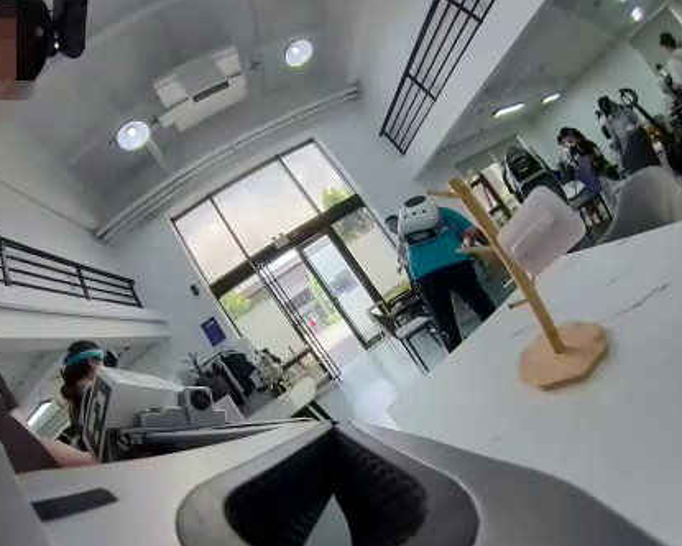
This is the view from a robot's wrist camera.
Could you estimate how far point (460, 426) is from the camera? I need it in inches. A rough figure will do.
I'd estimate 13 inches.

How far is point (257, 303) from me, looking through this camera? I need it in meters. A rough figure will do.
Depth: 4.12 meters.

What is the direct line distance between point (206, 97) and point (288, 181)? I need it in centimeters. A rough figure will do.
roughly 204 centimeters

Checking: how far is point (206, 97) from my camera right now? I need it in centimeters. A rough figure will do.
Its depth is about 303 centimeters.

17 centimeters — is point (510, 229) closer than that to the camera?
no

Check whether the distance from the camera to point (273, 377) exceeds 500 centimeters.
no

